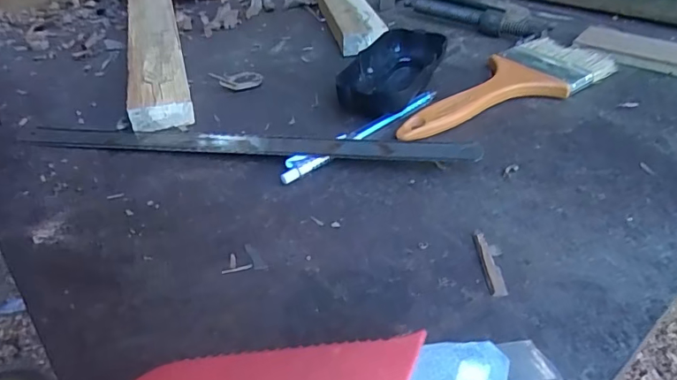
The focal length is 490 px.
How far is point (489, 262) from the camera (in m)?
0.230
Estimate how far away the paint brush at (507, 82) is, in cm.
35.8
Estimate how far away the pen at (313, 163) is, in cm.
32.0
